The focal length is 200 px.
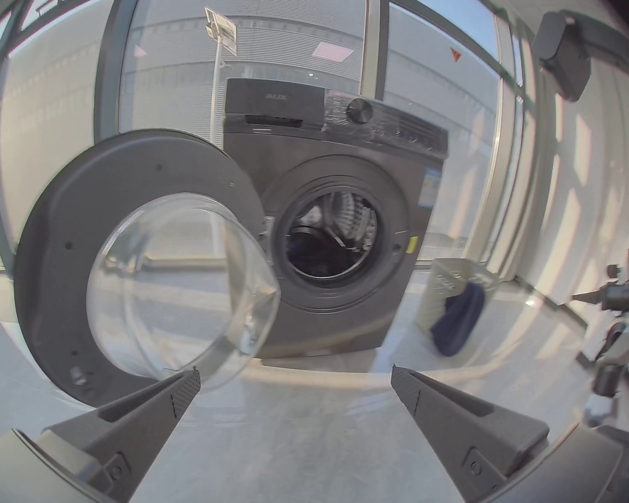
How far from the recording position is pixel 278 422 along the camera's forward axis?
47.2 cm

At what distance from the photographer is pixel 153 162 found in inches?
6.97

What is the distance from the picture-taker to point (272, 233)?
1.634 ft

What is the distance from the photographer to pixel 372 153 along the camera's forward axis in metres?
0.466

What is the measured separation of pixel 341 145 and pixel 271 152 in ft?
0.518

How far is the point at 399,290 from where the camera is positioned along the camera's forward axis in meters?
0.676

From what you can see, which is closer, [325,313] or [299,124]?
[299,124]

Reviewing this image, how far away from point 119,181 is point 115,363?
217 mm

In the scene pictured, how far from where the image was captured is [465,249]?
1938mm

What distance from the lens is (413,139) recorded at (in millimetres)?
466

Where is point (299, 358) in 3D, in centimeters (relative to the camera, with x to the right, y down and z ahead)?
(-5.2, 40.4, 71.2)

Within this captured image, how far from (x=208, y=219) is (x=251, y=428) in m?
0.580

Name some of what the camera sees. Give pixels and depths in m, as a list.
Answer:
- open door (141,266): 0.190 m

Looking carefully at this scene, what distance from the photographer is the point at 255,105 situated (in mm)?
358

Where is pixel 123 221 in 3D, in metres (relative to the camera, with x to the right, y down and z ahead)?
(-0.200, -0.037, 0.161)

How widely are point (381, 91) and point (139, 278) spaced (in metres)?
1.338

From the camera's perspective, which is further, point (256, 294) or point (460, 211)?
point (460, 211)
